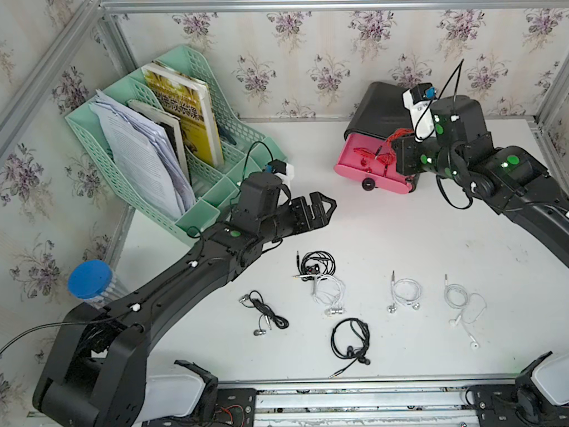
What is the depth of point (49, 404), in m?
0.42
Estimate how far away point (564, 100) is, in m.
1.18
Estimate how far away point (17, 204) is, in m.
0.74
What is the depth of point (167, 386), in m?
0.55
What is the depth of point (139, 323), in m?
0.44
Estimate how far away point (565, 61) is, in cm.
110.9
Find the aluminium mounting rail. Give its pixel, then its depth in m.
(328, 406), 0.766 m
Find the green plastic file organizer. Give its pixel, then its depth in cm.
(245, 160), 102.7 cm
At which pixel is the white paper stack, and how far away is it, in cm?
(140, 145), 84.8 cm
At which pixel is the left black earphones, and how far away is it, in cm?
(254, 299), 87.8 cm
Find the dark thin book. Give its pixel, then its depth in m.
(169, 123), 0.930 m
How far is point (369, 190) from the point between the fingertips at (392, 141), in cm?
18.6
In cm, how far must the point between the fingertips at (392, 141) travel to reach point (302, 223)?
22.6
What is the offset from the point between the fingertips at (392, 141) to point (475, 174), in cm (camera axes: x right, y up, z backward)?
7.8, -5.2, 22.9
